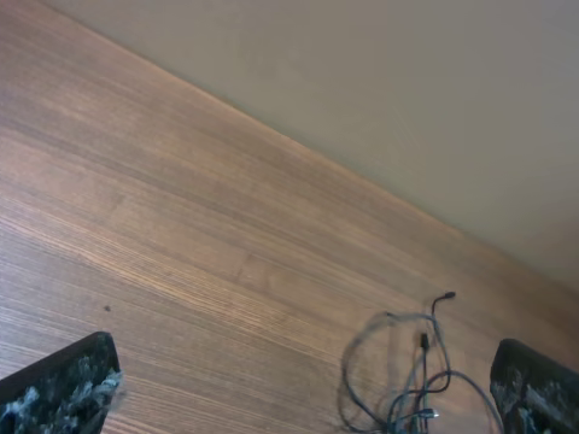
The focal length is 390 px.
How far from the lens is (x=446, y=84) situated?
0.61 m

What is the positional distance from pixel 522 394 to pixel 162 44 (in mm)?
702

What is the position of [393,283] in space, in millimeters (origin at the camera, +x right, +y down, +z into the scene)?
(163, 104, 602)

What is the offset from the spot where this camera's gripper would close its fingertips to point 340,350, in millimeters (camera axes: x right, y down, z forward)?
(60, 132, 389)

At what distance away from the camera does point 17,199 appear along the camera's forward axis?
41.7 centimetres

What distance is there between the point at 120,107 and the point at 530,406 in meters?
0.60

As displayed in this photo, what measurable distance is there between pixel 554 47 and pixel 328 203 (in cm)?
40.4

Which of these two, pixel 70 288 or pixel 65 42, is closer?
pixel 70 288

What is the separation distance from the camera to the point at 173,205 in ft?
1.65

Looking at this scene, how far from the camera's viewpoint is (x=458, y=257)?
732 millimetres

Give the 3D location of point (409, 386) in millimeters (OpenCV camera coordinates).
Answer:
(156, 220, 497)

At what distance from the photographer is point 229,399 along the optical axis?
0.39m

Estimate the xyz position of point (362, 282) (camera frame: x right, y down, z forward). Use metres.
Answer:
(0.108, 0.097, 0.572)

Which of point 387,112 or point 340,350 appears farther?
point 387,112

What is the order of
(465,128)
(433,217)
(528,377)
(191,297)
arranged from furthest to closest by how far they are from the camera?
(433,217), (465,128), (191,297), (528,377)

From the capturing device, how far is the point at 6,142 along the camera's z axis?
0.45m

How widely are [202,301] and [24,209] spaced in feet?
0.67

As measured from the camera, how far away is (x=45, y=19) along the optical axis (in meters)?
0.60

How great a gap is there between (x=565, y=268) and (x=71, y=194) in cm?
95.0

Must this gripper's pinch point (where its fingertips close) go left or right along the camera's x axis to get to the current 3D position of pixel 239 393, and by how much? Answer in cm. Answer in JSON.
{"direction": "left", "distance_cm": 5.5}

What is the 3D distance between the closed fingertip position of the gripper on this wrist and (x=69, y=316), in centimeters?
35.0

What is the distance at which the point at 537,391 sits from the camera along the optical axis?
0.246 feet

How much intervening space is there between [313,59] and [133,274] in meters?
0.42

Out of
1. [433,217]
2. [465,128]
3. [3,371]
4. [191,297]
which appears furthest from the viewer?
[433,217]

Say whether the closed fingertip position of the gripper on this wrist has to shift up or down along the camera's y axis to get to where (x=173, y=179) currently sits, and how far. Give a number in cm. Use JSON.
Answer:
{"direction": "up", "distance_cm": 8.5}

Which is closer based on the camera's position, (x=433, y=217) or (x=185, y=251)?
(x=185, y=251)

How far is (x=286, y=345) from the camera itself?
1.488ft
